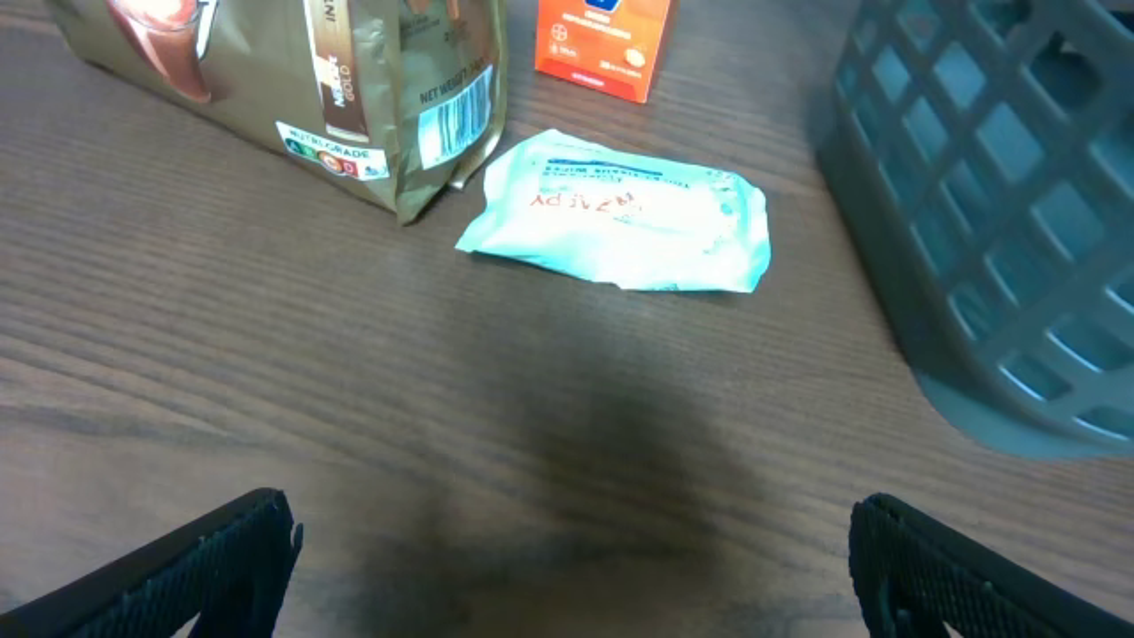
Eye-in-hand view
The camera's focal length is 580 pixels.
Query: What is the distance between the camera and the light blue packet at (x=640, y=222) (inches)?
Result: 9.2 in
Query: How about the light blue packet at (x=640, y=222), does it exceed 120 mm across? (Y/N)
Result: N
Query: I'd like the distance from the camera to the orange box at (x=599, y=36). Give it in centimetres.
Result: 30.1 cm
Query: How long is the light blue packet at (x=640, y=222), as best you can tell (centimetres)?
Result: 12.7 cm
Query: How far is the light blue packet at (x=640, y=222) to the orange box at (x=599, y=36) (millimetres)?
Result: 129 mm
